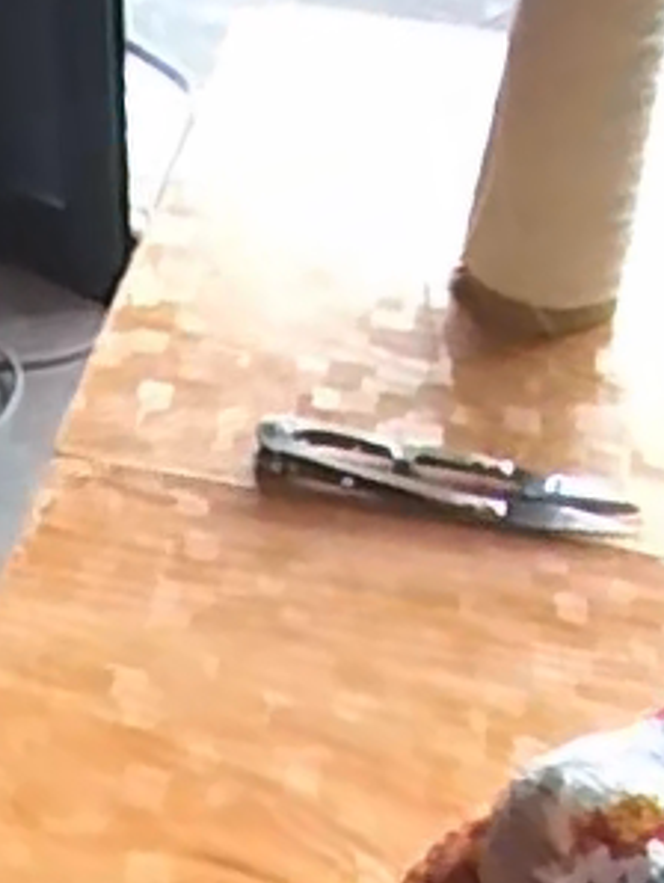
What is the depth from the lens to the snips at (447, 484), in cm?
46.1
